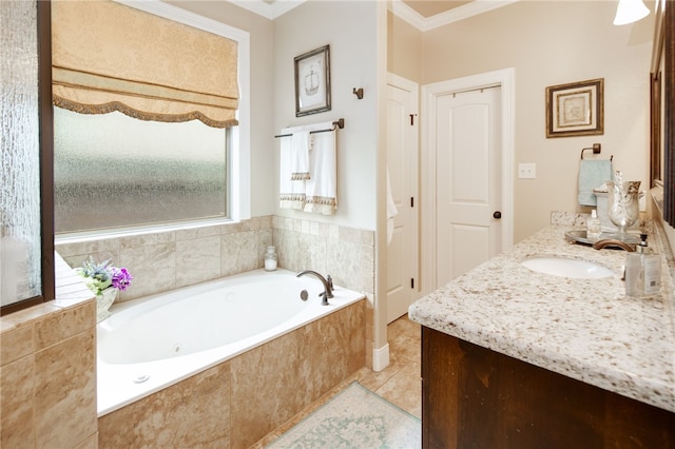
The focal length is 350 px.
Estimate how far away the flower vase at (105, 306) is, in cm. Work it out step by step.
Edges: (112, 287), (97, 322)
True span ~ 20.8 cm
Span in pixels = sqrt((112 - 97)**2 + (322 - 287)**2) = 38 px
Depth = focal length * true span / span in pixels = 350 * 20.8 / 38 = 191.6 cm
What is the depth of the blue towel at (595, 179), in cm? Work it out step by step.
Edges: (595, 159), (595, 206)
True span ~ 32.4 cm
Span in pixels = 206 - 159 = 47 px
Depth = focal length * true span / span in pixels = 350 * 32.4 / 47 = 241.3 cm
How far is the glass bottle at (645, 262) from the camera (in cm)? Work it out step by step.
Edges: (642, 233), (642, 298)
True span ~ 16.4 cm
Span in pixels = 298 - 233 = 65 px
Depth = focal length * true span / span in pixels = 350 * 16.4 / 65 = 88.3 cm
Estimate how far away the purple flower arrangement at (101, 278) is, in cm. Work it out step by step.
Edges: (79, 275), (132, 275)
True span ~ 28.6 cm
Span in pixels = 132 - 79 = 53 px
Depth = focal length * true span / span in pixels = 350 * 28.6 / 53 = 188.9 cm
